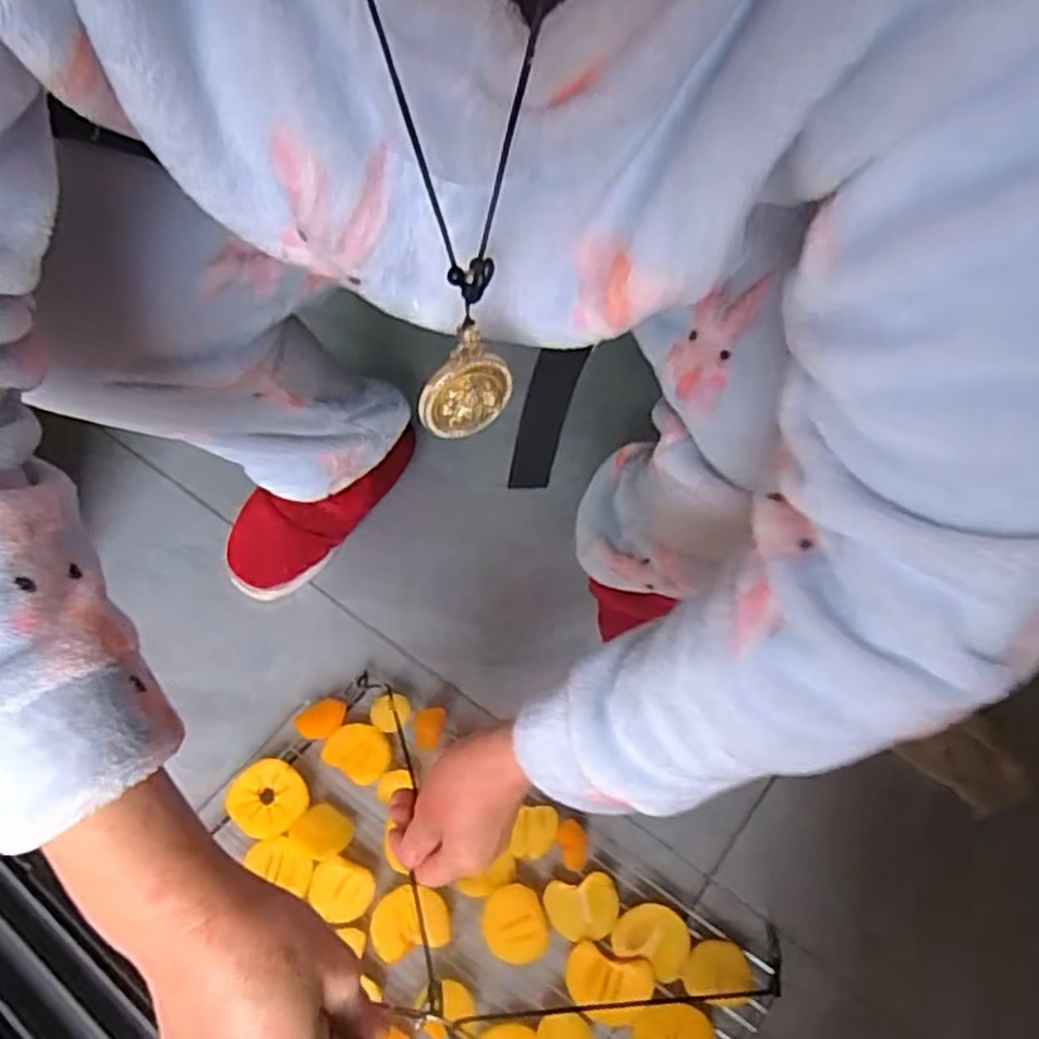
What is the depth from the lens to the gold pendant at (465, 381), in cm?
27.4
